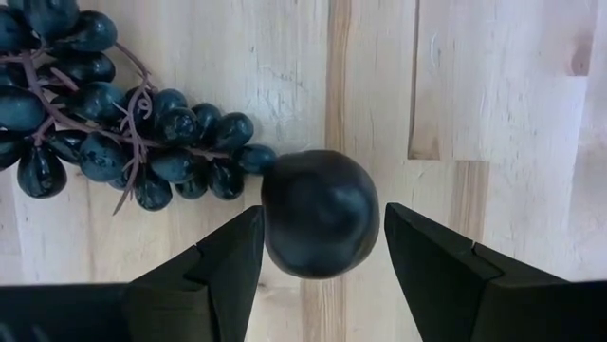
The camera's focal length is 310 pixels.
In standard image pixel coordinates, would the check x(the plum) < x(the grapes at (112, 144)) pass?

no

To list the plum ahead of the grapes at (112, 144) when naming things across the image from one edge to the other, which edge, right or left, do you begin at?

right

